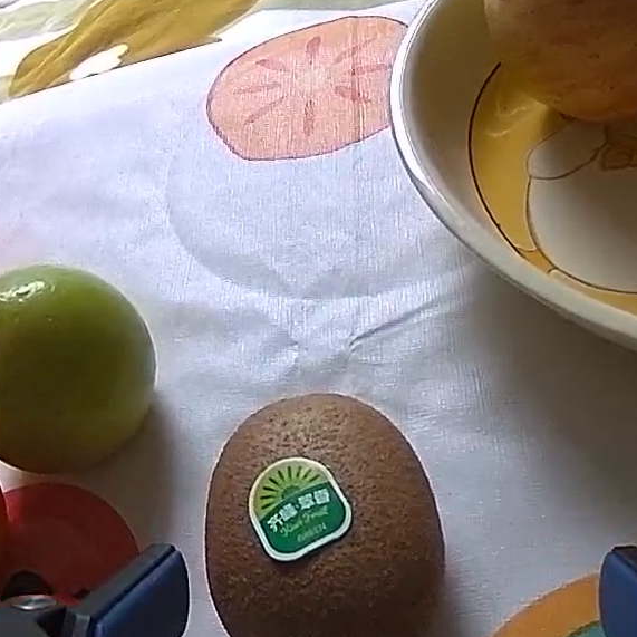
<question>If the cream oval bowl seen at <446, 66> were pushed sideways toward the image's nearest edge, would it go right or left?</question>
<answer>Right</answer>
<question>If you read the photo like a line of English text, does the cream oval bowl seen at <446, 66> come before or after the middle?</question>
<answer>After</answer>
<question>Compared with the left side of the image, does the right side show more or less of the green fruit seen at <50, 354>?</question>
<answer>Less</answer>
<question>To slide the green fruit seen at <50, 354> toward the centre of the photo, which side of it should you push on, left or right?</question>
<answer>Left</answer>
